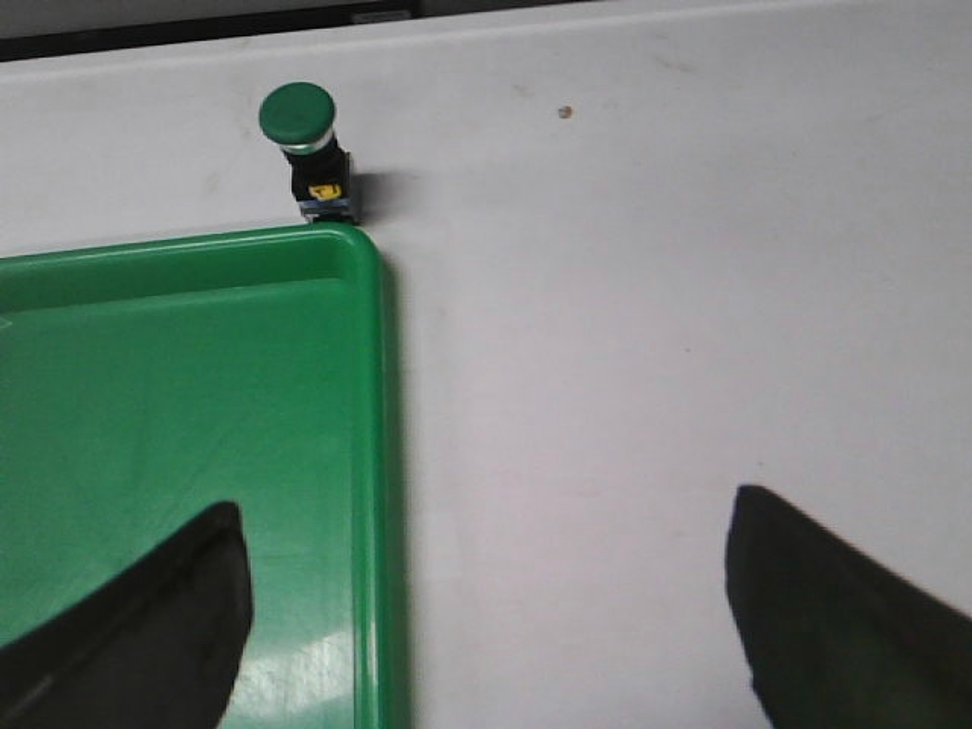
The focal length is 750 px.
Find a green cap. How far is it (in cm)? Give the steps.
Location: (298, 110)
Endpoints: (260, 113), (334, 113)
Span in the image = 334 − 260 = 74 px
Actual span ≈ 3.6 cm
Depth = focal length × actual span ÷ span in the image = 750 × 3.6 ÷ 74 = 36.5 cm
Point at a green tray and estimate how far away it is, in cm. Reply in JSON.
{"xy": [179, 375], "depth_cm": 39.0}
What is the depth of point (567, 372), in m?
0.38
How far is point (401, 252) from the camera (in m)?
0.42
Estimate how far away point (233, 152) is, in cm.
45.6
